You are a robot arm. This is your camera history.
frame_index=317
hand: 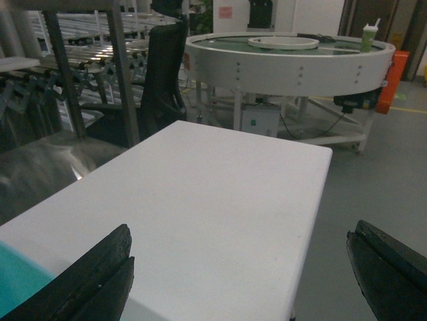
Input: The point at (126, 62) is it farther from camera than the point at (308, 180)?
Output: Yes
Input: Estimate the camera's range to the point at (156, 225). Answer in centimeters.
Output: Approximately 46.8 centimetres
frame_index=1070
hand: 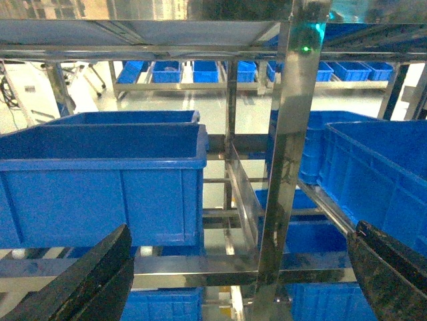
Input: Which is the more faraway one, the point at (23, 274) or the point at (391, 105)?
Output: The point at (391, 105)
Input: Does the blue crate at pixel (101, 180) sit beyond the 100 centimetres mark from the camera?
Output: No
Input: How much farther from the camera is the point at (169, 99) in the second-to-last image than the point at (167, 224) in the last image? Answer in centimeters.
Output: 104.9 centimetres
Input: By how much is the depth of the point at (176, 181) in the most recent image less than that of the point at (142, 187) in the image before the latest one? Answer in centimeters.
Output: 12.5 centimetres
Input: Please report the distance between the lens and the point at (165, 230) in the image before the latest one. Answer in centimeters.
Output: Approximately 45.8 centimetres
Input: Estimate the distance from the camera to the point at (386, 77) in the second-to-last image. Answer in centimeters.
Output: Approximately 190.4 centimetres
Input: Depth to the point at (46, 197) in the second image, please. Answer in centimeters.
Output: Approximately 45.1 centimetres
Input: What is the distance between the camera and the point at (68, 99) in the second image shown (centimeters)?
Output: Approximately 100.9 centimetres
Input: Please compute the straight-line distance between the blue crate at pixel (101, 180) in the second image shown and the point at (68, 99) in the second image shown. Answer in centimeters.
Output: Approximately 73.5 centimetres
